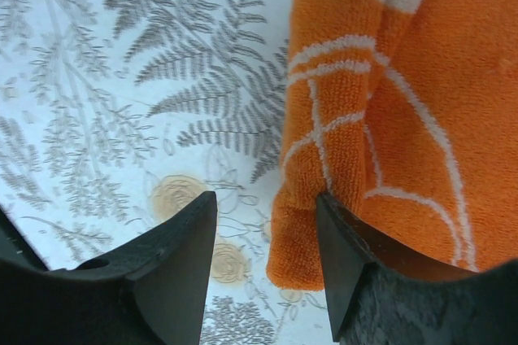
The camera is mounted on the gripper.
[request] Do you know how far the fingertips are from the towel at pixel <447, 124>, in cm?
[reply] Distance is 8.9 centimeters.
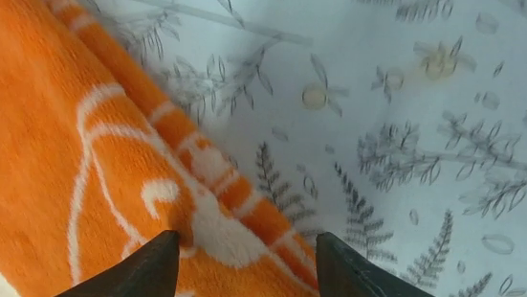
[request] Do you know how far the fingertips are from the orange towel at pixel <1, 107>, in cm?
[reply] Distance is 11.9 centimeters.
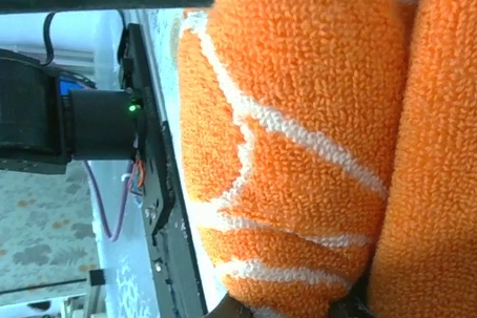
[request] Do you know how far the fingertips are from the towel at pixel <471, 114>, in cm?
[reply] Distance is 8.0 centimeters.
